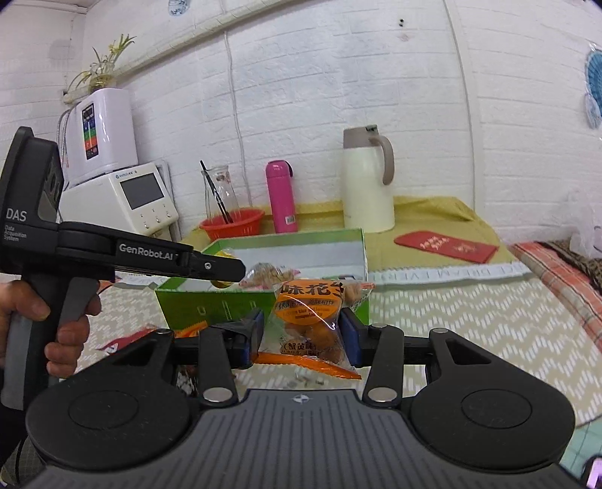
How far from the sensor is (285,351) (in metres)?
0.132

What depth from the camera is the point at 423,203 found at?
2.344ft

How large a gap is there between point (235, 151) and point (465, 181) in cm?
69.1

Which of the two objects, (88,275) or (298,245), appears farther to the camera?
(298,245)

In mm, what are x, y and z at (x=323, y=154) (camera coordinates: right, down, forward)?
(59, -253, 761)

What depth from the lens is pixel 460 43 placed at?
539mm

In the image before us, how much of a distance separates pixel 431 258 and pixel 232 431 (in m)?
0.501

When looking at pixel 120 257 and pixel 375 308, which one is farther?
pixel 375 308

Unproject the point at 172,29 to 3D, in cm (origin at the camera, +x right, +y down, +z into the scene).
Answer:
(-45.6, -75.8, 69.2)

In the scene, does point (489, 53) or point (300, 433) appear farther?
point (489, 53)

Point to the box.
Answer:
(263, 305)

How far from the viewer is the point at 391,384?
6.0 cm

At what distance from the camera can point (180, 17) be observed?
67.3 centimetres

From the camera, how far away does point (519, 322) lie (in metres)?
0.259

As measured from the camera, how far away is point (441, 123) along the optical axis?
0.651 m

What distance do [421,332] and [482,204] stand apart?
58.9 cm

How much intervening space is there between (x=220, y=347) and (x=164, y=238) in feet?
3.047

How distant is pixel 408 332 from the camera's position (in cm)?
30.3
